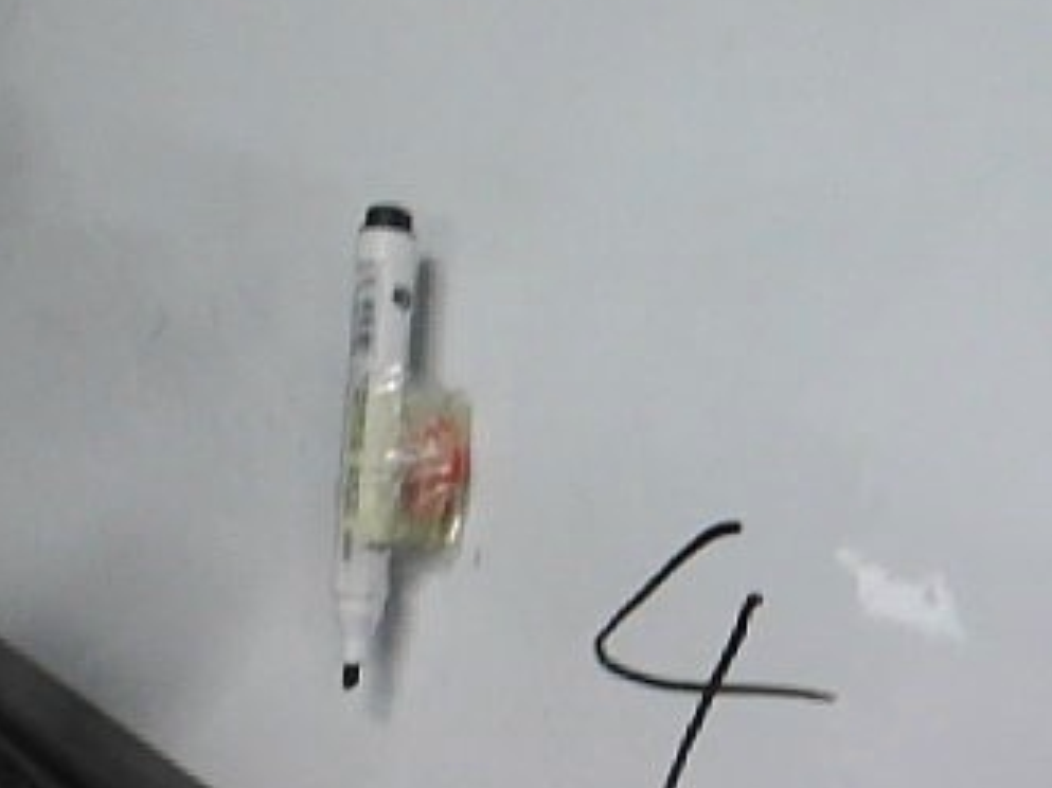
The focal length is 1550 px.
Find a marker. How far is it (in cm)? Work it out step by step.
Position in the image: (389, 262)
Endpoints: (355, 685), (391, 207)
Size in the image = sqrt((391 - 355)^2 + (685 - 207)^2) = 479 px
Real size ≈ 13.3 cm
Depth = focal length * real size / size in the image = 1550 * 13.3 / 479 = 43.0 cm
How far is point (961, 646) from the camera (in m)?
0.336
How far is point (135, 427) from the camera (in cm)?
54.6
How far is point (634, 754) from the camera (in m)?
0.392
